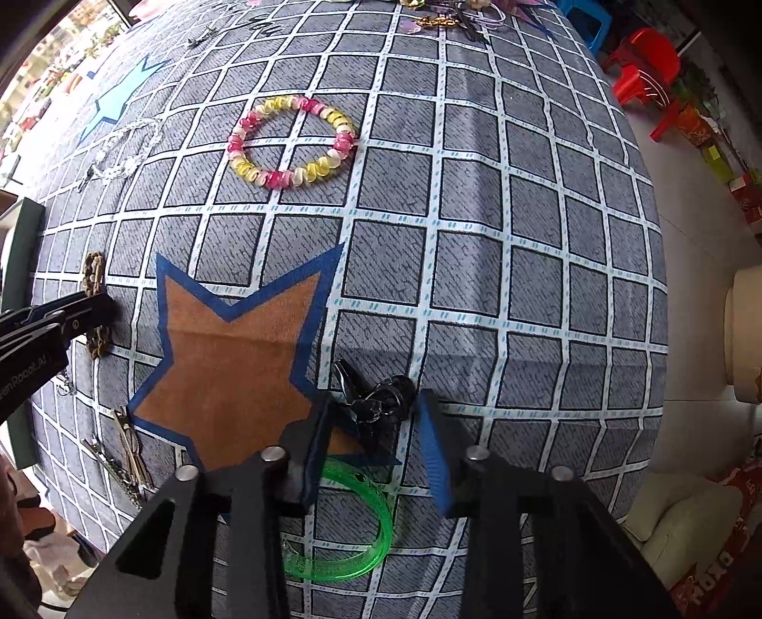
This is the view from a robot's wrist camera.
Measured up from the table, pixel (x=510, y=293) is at 0.0 cm.
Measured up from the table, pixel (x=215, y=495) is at 6.6 cm.
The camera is 12.9 cm above the table.
